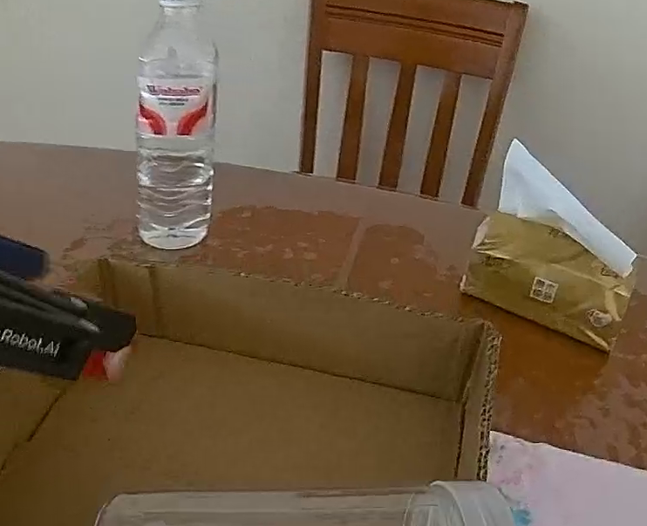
**does the spot at (20, 117) exceed 900 millimeters in distance from the camera
(a) Yes (b) No**
a

**does the spot at (241, 420) exceed 840 millimeters in distance from the camera
(a) Yes (b) No**
b

**does the spot at (164, 508) exceed 200 millimeters in distance from the camera
(a) No (b) Yes**
a

